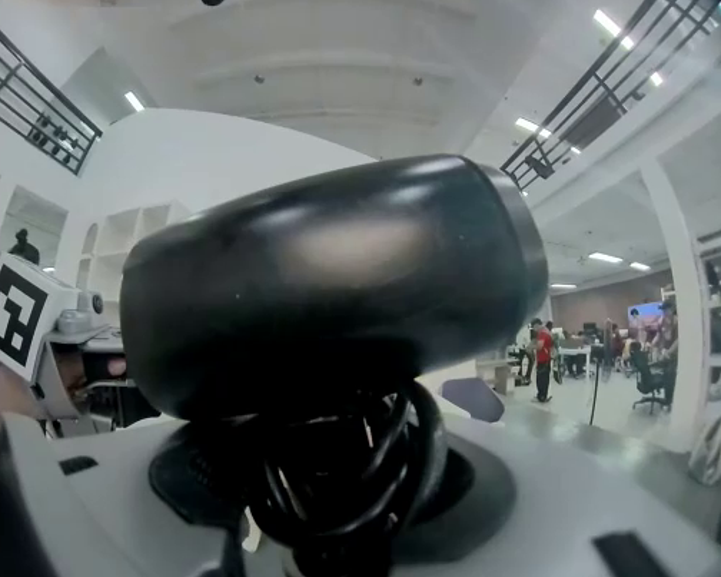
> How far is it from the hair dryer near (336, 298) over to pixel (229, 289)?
roughly 32 millimetres
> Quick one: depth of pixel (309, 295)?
59 millimetres.
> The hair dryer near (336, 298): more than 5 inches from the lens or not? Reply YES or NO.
NO.
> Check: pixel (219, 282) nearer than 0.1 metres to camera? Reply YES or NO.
YES.
